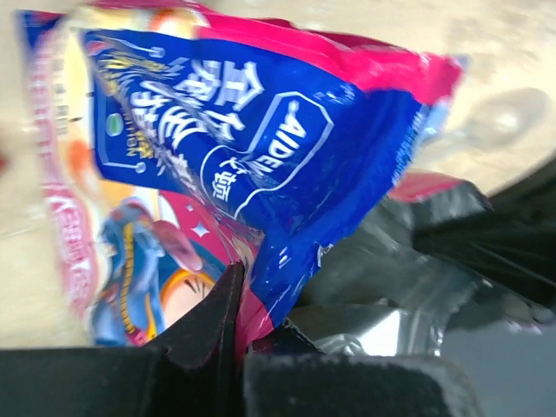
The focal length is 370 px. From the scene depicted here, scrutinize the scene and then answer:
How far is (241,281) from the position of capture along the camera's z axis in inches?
4.87

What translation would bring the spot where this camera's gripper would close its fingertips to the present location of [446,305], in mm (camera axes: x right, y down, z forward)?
(115, 33, 80)

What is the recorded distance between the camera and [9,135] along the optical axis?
345mm

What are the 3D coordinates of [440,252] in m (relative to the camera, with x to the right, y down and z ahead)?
(0.099, 0.027, 0.230)

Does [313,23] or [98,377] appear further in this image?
[313,23]

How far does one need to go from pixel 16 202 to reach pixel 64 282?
0.095 meters

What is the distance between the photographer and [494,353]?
0.575 meters

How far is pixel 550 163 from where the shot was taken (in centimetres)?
18.5

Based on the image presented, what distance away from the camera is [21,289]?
1.245 ft

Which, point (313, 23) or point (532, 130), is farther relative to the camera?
point (532, 130)

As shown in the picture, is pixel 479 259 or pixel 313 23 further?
pixel 313 23

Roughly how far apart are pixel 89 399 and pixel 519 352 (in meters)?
0.713

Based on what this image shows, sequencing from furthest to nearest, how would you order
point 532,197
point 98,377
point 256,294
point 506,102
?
point 506,102 > point 532,197 > point 256,294 > point 98,377

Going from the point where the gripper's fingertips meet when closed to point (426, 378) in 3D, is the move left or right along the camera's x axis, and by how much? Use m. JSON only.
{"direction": "right", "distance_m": 0.027}

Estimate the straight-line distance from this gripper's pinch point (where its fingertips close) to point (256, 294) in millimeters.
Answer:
40

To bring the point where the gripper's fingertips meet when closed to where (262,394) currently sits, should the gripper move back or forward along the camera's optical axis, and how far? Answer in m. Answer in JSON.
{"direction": "back", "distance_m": 0.115}

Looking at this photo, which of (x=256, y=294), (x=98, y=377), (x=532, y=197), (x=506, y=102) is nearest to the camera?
(x=98, y=377)

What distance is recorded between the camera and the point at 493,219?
0.199 meters

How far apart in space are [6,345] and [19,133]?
229mm

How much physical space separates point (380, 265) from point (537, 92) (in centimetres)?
41.7

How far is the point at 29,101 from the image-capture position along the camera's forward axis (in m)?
0.343

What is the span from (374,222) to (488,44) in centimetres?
35.4

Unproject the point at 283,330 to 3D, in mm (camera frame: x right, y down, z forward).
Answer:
(1, 29, 88)

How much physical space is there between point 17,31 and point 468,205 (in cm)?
39.7

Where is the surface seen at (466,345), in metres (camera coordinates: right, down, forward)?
(0.279, 0.202, 0.556)

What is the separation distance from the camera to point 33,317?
389 millimetres

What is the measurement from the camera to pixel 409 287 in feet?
0.745
